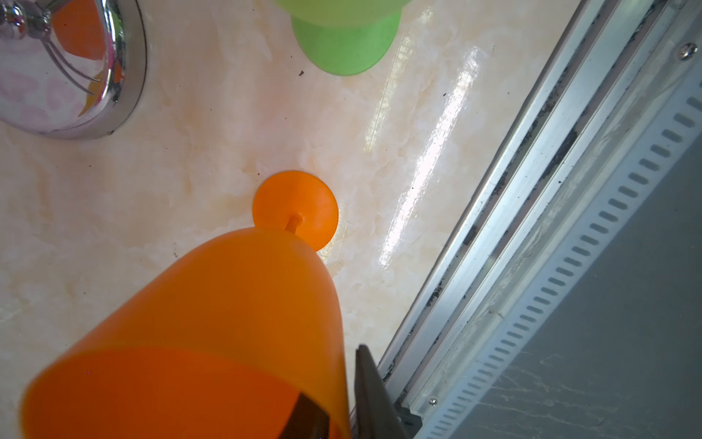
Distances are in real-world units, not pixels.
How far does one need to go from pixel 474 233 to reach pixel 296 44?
0.677 ft

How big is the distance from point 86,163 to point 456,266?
1.110 feet

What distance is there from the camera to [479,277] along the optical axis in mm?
237

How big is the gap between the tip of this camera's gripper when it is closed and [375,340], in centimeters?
19.1

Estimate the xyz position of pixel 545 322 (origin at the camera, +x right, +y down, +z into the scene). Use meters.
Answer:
(0.207, 0.098, 0.249)

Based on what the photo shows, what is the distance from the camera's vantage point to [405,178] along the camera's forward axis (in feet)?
0.676

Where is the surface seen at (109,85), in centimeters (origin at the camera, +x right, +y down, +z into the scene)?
(-16.0, -8.7, 16.9)

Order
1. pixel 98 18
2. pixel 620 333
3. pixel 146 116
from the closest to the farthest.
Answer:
pixel 98 18
pixel 146 116
pixel 620 333

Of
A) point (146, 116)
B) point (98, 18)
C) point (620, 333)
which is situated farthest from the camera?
point (620, 333)

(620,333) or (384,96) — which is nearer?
(384,96)

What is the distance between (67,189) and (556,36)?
40.5 centimetres

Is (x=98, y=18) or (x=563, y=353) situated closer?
(x=98, y=18)

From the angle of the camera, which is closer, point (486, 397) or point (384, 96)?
point (384, 96)

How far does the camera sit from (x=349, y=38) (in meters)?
0.171

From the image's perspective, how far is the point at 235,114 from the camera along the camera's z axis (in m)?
0.192

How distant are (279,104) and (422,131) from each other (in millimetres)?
112

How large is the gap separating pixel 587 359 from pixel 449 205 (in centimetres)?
23.2

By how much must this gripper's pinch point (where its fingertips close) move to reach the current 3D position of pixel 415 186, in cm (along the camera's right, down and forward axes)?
(6.3, -7.7, 11.4)

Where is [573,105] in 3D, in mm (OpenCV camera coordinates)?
(174, -80, 184)

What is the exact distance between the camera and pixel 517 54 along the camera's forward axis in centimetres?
17.4

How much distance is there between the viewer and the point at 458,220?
220 millimetres

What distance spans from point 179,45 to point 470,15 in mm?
205

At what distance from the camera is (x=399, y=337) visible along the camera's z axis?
26.4cm

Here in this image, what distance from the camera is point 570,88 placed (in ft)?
0.591

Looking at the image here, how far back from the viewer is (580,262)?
0.736 ft

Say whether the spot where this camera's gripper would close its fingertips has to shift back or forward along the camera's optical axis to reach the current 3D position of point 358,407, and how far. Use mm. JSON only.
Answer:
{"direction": "back", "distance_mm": 24}

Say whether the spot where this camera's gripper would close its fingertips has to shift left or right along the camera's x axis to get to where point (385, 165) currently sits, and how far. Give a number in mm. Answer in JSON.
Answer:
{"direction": "right", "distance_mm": 37}
